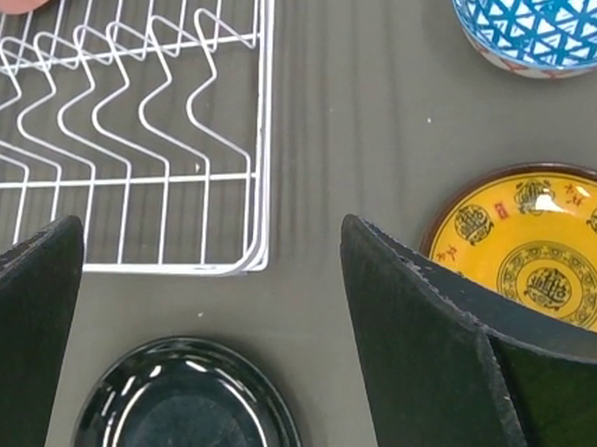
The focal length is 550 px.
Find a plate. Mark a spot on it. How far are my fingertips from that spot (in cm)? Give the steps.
Where the fingertips would meet: at (211, 227), depth: about 14.9 cm
Plate: at (186, 412), depth: about 34.7 cm
Forward = object depth - fingertip depth = 34.7 - 14.9 = 19.8 cm
Right of the fingertips: about -2.1 cm
Down from the fingertips: about 14.6 cm
Total distance = sqrt(forward^2 + right^2 + down^2) = sqrt(19.8^2 + (-2.1)^2 + 14.6^2) = 24.7 cm
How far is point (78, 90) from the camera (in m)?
0.46
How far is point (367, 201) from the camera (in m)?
0.37
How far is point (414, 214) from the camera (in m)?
0.36
